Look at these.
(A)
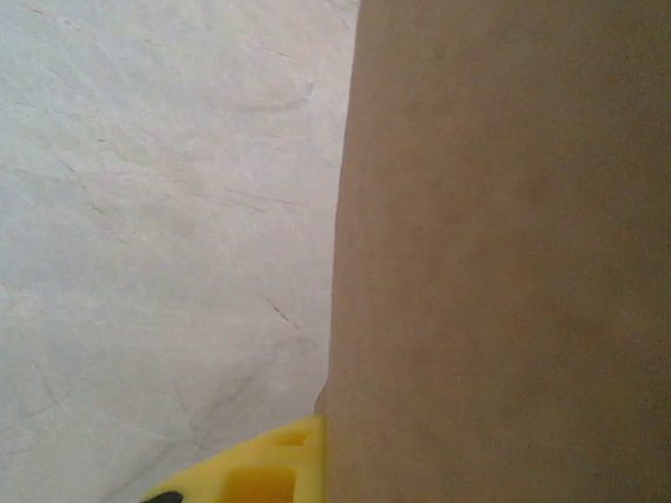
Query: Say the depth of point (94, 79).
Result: 193 mm
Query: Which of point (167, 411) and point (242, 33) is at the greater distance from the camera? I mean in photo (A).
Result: Point (242, 33)
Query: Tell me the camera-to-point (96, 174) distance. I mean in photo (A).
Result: 184 mm
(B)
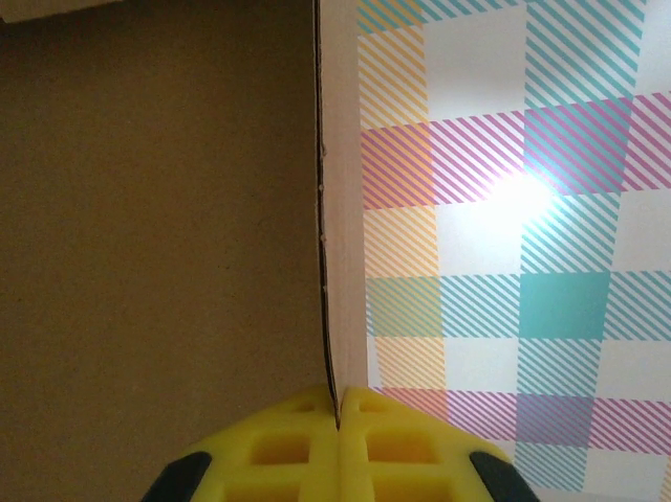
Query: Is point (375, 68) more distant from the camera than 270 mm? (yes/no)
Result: Yes
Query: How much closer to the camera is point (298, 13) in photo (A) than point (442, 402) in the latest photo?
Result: 275 mm
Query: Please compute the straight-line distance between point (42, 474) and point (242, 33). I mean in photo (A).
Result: 221 mm
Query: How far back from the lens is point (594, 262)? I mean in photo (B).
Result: 428 mm
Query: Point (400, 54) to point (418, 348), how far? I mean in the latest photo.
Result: 346 mm
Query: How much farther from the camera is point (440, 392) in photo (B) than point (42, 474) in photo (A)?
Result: 407 mm
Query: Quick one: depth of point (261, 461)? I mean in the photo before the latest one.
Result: 70 mm
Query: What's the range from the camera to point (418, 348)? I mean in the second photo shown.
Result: 531 mm
